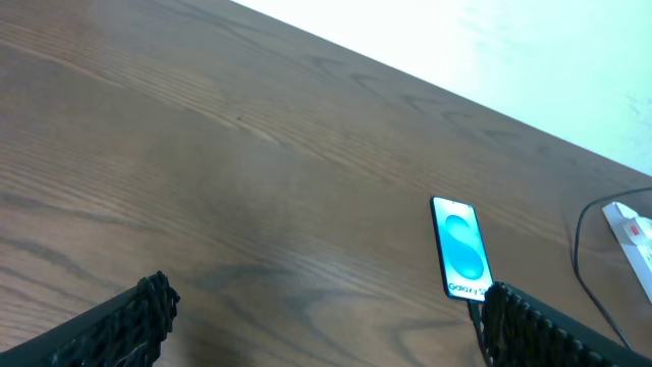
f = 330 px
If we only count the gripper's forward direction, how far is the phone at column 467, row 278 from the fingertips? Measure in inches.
To be level with the phone at column 467, row 278, the gripper must still advance 10.6 inches.
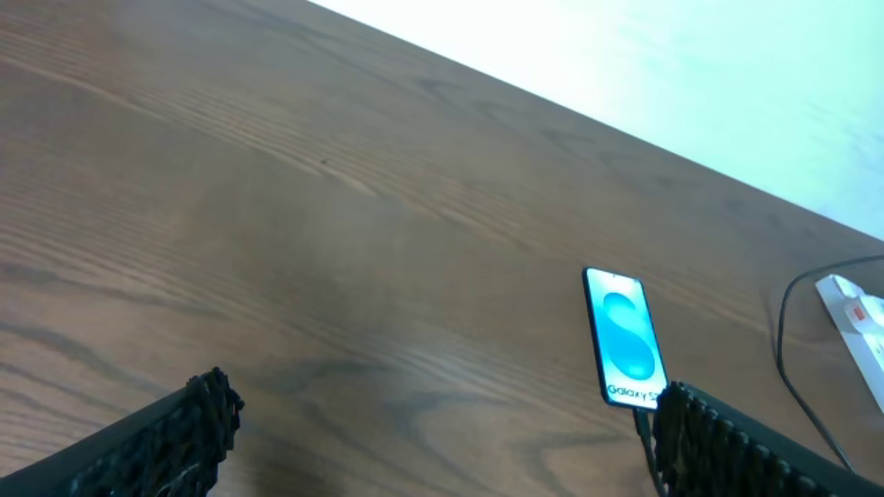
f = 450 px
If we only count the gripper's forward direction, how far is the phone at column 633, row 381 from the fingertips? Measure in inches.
To be level with the phone at column 633, row 381, the gripper must still advance 10.4 inches.
